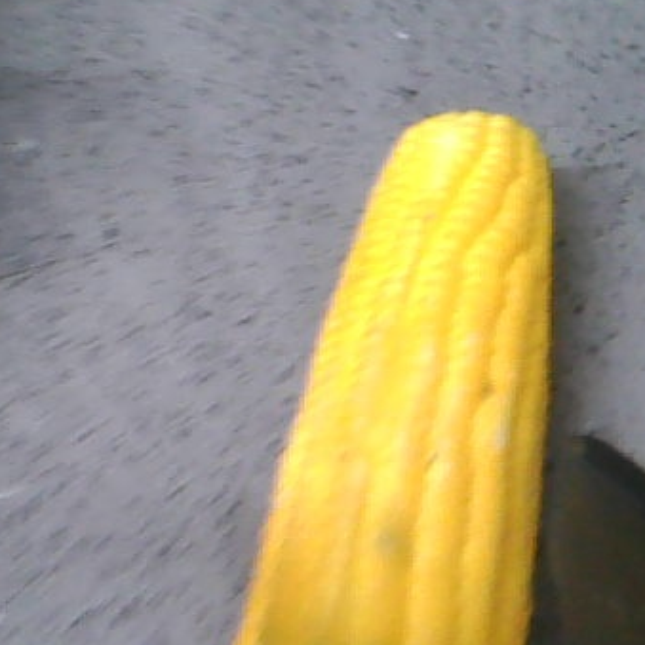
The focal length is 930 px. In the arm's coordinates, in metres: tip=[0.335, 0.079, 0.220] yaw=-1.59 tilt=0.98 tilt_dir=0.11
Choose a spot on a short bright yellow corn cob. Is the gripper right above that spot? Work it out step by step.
Short bright yellow corn cob: pixel (410, 451)
Where the gripper would land: (314, 620)
Gap right in the image ≈ 0.020 m
Gap up in the image ≈ 0.028 m
Image right, in the arm's axes = (cos(yaw), sin(yaw)) = (cos(-1.59), sin(-1.59)) = (-0.019, -1.000)
Image up, in the arm's axes = (-sin(yaw), cos(yaw)) = (1.000, -0.019)
Move = gap right × image right + gap up × image up = 0.020 × (-0.019, -1.000) + 0.028 × (1.000, -0.019) = (0.028, -0.021) m
Goal = tip + move = (0.335, 0.079) + (0.028, -0.021) = (0.363, 0.058) m
Length of the move = √(0.028² + (-0.021)²) = 0.035 m
Lined up (within 0.02 m)? 0.035 ≥ 0.02, so no
